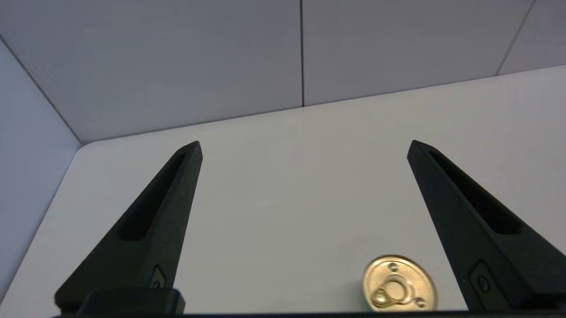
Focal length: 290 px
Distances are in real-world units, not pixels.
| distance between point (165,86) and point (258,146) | 18.1 cm |
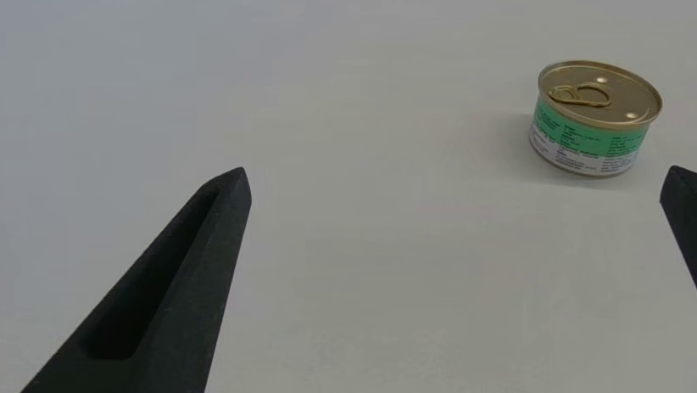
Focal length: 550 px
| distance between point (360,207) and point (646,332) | 14.0 cm |
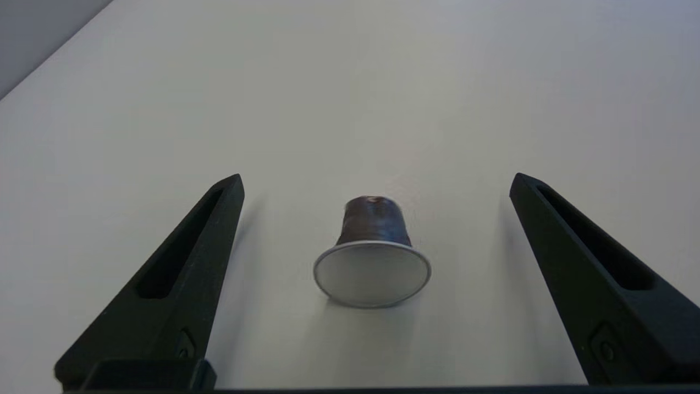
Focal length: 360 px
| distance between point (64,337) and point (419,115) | 17.5 cm |
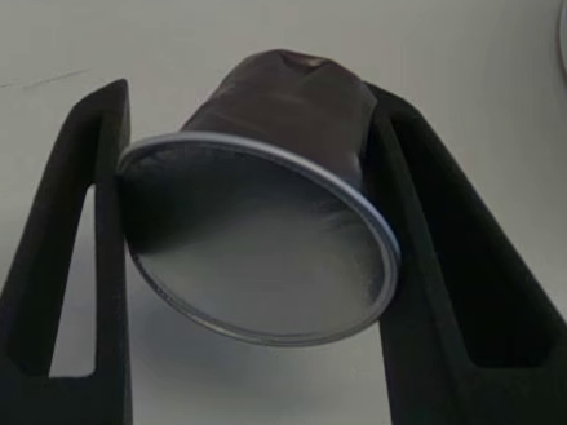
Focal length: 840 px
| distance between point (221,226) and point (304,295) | 1.3 cm |
